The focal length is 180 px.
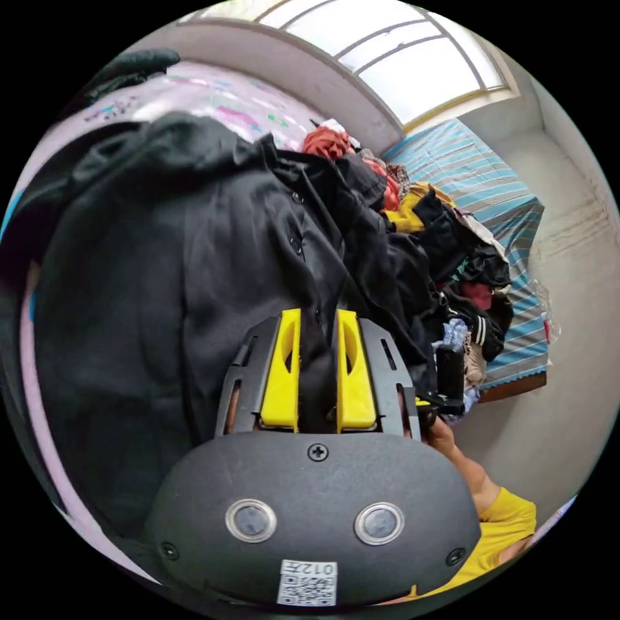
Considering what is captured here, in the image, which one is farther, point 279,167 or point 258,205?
point 279,167

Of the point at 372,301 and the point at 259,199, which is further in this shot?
the point at 372,301

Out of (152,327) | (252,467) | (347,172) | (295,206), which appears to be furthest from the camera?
(347,172)

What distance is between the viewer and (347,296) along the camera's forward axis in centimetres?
28.1

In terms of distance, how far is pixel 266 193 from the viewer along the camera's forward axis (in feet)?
0.826

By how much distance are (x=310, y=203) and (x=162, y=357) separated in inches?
12.90

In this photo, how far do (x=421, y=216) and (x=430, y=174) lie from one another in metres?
0.988

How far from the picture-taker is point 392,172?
2.445 ft

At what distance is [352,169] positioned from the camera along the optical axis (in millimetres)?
451

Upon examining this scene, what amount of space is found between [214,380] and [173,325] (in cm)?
5.9

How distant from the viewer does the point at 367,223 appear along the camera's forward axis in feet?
1.027

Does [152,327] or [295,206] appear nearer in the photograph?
[152,327]

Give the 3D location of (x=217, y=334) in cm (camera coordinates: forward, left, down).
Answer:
(14.7, 8.3, 1.7)

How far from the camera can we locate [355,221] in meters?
0.315

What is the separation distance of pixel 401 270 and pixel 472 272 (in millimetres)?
507

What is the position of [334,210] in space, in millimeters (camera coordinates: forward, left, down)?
(317, -44, -203)

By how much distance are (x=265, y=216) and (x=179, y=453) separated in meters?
0.285

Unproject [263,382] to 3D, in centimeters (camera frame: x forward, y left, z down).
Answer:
(7.3, 2.1, 2.9)

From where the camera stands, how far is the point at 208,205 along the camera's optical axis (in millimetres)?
184

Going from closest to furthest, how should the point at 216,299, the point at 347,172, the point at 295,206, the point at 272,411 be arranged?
the point at 272,411
the point at 216,299
the point at 295,206
the point at 347,172

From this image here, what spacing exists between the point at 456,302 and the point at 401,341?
451 millimetres

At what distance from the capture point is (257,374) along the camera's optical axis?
3.01 inches

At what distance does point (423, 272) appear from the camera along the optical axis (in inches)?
15.21
